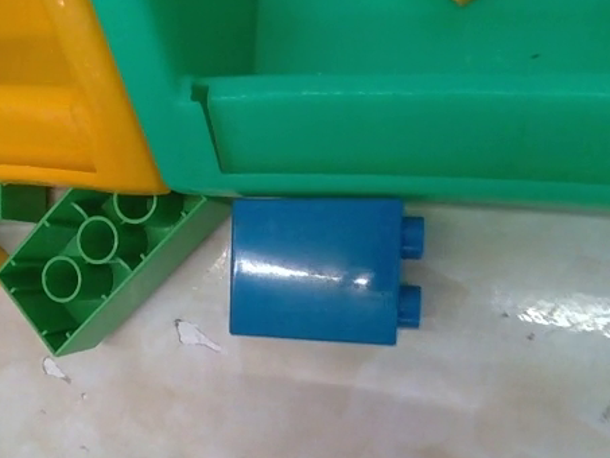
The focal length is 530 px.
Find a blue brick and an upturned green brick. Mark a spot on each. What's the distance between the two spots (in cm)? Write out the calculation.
Blue brick: pixel (315, 270), depth ≈ 11.8 cm
Upturned green brick: pixel (100, 268), depth ≈ 15.2 cm
Offset in the image plane ≈ 5.9 cm
Depth offset = 15.2 - 11.8 = 3.4 cm
Distance = √(offset in the image plane² + depth offset²) = √(5.9² + 3.4²) = 6.8 cm
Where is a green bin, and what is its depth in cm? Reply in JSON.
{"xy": [442, 127], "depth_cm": 10.0}
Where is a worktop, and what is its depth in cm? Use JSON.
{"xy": [376, 420], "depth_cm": 14.7}
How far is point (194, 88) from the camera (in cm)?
10.4
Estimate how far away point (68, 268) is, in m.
0.15
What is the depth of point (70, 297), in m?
0.15
